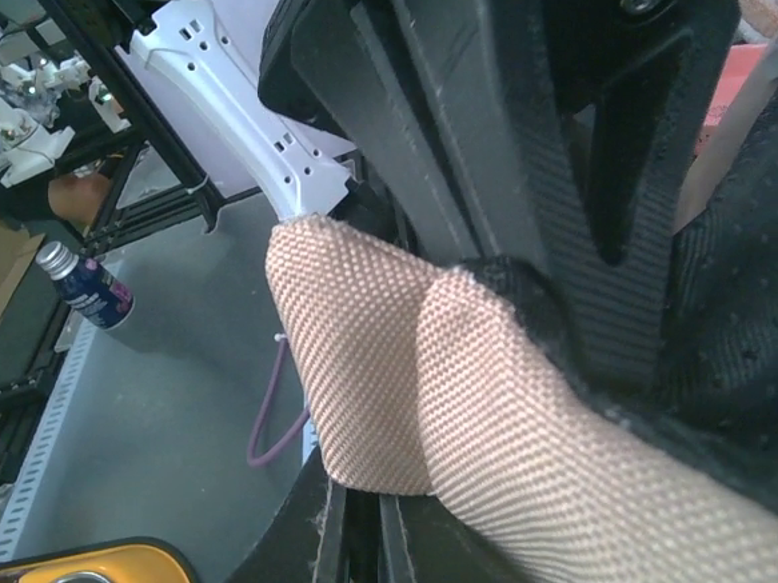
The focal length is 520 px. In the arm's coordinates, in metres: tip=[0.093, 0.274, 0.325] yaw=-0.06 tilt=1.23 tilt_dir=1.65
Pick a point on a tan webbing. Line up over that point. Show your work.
Tan webbing: pixel (461, 391)
Spot straight below the gripper: (363, 467)
Gap right in the image: about 0.025 m
Gap up in the image: about -0.009 m (measured in the arm's xy plane; from this camera angle, the point appears above the landing spot)
Image right, in the arm's axes = (cos(yaw), sin(yaw)) = (cos(-0.06), sin(-0.06)) = (0.998, -0.060)
Image up, in the arm's axes = (-sin(yaw), cos(yaw)) = (0.060, 0.998)
Move = gap right * image right + gap up * image up = 0.025 * (0.998, -0.060) + (-0.009) * (0.060, 0.998) = (0.024, -0.010) m
New position = tip + move = (0.093, 0.274) + (0.024, -0.010) = (0.117, 0.264) m
Length of the move = sqrt(0.024^2 + (-0.010)^2) = 0.026 m
Lined up before moving (within 0.02 m)? 0.026 >= 0.02, so no
